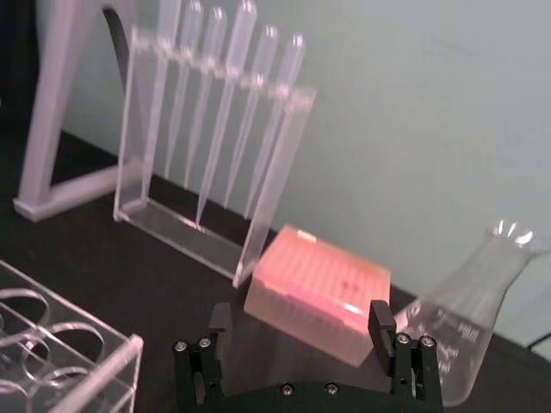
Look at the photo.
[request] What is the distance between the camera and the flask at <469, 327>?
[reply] Maybe 25.4 centimetres.
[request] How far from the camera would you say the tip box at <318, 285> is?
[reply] About 28.5 centimetres from the camera.
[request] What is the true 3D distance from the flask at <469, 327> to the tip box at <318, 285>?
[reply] Looks like 11.7 centimetres.
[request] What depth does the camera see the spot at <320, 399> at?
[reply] About 10.6 centimetres.
